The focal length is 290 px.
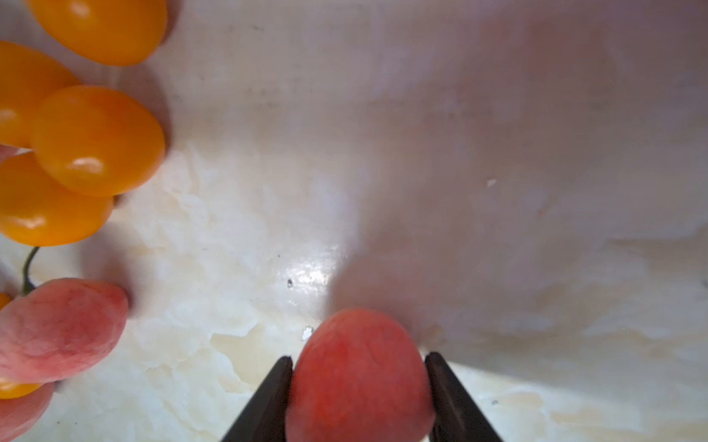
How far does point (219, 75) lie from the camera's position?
0.09 meters

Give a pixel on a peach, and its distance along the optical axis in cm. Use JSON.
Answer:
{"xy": [361, 405], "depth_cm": 7.4}

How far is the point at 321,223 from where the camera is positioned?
0.10 meters

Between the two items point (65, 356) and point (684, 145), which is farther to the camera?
point (65, 356)

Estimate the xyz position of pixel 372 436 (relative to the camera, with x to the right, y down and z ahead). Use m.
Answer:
(0.005, 0.049, 0.073)

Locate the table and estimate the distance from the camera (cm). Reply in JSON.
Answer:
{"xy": [538, 185], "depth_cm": 7.9}

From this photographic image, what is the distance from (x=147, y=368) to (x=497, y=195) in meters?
0.18

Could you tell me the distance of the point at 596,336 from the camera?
87 mm

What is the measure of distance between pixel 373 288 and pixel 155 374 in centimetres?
12.9

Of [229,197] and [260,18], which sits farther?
[229,197]

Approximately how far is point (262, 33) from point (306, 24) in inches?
0.58

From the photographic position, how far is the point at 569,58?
0.224 ft

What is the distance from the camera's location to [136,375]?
15.7 centimetres

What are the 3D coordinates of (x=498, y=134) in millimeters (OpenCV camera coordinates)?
(40, -22, 77)

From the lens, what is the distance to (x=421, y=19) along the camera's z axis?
0.07m

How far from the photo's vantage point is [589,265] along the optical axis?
81mm

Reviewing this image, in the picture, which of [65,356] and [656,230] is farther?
[65,356]

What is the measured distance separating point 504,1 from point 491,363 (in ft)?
0.33

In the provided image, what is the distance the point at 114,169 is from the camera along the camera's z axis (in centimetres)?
8.8
